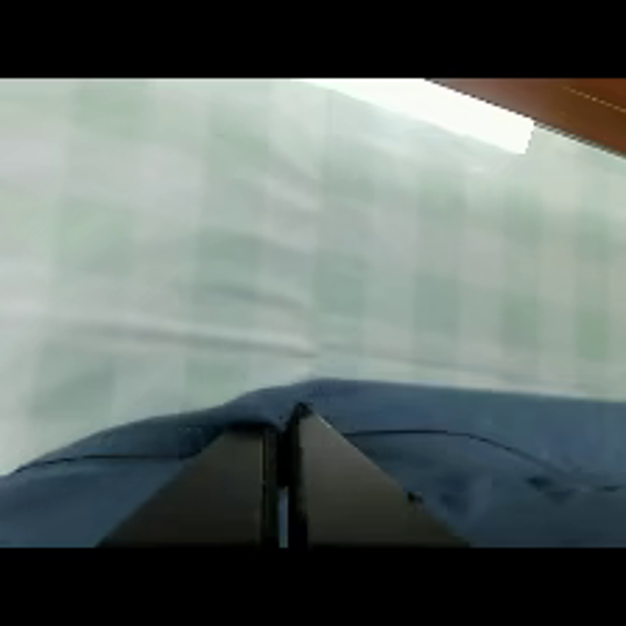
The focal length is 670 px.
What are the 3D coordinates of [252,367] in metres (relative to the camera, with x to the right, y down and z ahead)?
(-0.023, 0.026, 0.397)

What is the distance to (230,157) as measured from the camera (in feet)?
1.329

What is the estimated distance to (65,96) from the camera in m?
0.364

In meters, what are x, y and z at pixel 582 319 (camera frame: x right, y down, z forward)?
(0.230, -0.003, 0.530)

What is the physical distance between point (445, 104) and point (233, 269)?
214mm

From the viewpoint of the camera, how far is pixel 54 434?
34.3cm

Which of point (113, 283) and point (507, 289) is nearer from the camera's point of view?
point (113, 283)

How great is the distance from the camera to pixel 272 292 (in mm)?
408

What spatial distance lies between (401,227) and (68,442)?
254 millimetres

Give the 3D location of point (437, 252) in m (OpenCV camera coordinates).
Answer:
(0.102, -0.050, 0.470)

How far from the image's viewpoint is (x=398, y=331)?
448 mm

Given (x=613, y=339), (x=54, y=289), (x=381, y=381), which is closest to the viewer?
(x=54, y=289)

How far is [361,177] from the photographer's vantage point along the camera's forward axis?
1.469 ft

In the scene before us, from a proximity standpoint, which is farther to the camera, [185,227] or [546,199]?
[546,199]

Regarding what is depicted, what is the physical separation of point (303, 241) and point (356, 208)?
4.8 centimetres

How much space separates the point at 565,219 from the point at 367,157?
18.8 centimetres

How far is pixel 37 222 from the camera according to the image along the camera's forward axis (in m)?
0.351

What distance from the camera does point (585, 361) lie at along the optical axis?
52.7cm

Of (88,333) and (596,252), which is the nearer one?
(88,333)

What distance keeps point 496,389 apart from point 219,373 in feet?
0.694

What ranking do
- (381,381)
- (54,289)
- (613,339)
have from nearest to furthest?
(54,289) < (381,381) < (613,339)

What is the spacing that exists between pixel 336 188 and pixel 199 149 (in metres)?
0.094

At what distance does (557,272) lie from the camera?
1.714ft
